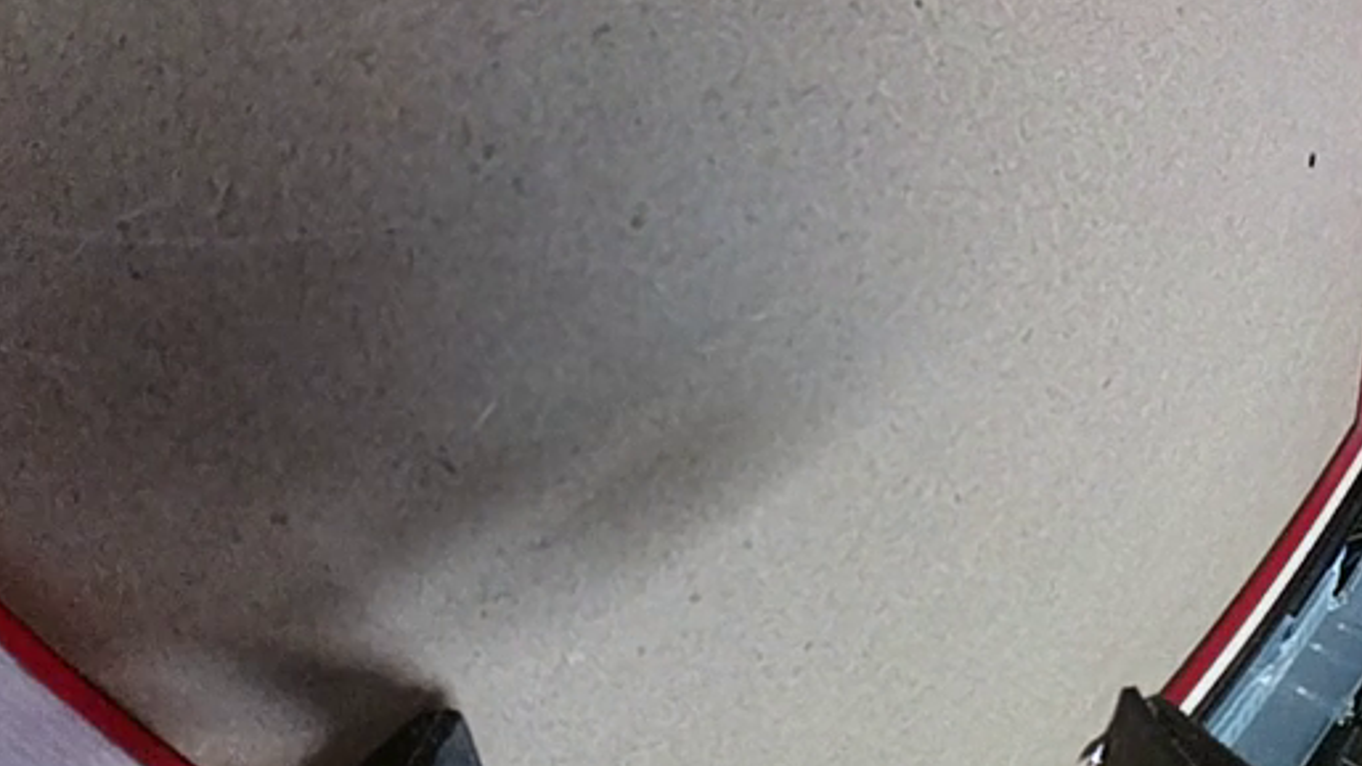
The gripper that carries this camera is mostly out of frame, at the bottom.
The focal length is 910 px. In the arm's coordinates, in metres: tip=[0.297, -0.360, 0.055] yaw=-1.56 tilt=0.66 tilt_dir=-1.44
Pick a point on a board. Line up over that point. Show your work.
Board: pixel (743, 168)
Going straight down, the gripper lands at: (671, 641)
Gap right in the image ≈ 0.014 m
Gap up in the image ≈ 0.060 m
Image right, in the arm's axes = (cos(yaw), sin(yaw)) = (cos(-1.56), sin(-1.56)) = (0.011, -1.000)
Image up, in the arm's axes = (-sin(yaw), cos(yaw)) = (1.000, 0.011)
Move = gap right · image right + gap up · image up = 0.014 · (0.011, -1.000) + 0.060 · (1.000, 0.011) = (0.060, -0.013) m
Target = tip + move = (0.297, -0.360) + (0.060, -0.013) = (0.357, -0.373) m
Length of the move = √(0.060² + (-0.013)²) = 0.061 m
Lined up already (within 0.02 m)? 0.061 ≥ 0.02, so no
